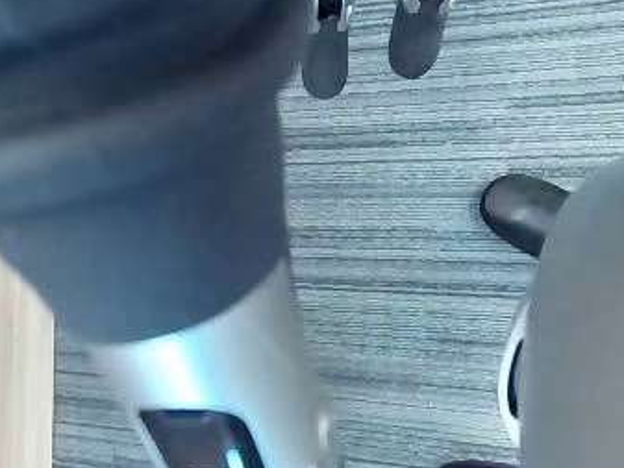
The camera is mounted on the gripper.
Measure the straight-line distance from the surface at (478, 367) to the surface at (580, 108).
Roughly 27.3 cm.
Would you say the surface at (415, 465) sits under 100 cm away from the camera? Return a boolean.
True
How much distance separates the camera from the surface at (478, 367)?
Roughly 60.2 cm.
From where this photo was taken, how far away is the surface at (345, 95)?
Roughly 61.9 cm.
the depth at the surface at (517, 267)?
Roughly 59.3 cm.
